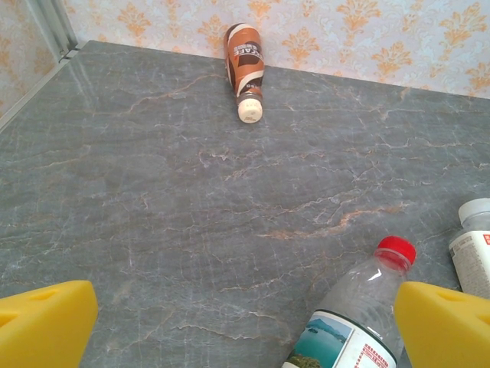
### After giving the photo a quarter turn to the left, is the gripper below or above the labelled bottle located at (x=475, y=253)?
below

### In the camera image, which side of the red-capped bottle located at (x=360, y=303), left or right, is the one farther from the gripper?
right

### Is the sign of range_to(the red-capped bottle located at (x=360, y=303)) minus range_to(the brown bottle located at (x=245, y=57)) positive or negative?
negative

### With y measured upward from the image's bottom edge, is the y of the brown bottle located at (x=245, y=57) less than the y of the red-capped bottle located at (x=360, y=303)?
no

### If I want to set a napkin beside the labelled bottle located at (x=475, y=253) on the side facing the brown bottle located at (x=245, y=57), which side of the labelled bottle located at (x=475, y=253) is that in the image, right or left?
left

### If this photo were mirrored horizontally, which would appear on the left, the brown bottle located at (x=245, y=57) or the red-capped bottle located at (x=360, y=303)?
the red-capped bottle

